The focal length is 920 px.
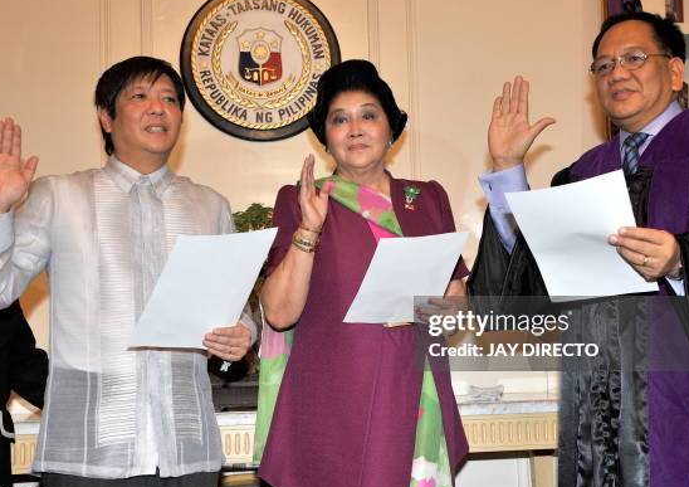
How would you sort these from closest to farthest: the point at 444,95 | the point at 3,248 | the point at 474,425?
the point at 3,248 → the point at 474,425 → the point at 444,95

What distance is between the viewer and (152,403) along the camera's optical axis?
208cm

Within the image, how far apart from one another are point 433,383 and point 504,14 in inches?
80.4

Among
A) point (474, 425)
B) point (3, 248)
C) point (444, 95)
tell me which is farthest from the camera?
point (444, 95)

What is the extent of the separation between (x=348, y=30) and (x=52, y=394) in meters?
2.12

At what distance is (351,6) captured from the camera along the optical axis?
368cm

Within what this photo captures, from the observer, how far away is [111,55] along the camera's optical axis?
3.55 metres

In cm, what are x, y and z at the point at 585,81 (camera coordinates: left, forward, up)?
(-98, 376, 66)

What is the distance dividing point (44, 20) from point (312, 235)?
1.97 meters

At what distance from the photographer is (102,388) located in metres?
2.06

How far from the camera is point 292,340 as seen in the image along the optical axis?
2.28m

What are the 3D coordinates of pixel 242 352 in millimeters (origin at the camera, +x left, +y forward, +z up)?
(243, 2178, -259)

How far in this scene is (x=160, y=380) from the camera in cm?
210

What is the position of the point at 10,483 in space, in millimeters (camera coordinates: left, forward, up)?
(881, 2428, -634)

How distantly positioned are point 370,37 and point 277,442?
1981mm

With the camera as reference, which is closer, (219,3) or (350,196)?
(350,196)

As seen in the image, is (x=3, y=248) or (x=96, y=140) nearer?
(x=3, y=248)

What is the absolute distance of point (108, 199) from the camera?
2.20m

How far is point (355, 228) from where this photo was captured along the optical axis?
7.35 ft

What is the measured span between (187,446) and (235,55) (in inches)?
76.7

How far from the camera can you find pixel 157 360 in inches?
83.1

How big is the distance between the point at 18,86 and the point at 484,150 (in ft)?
6.01
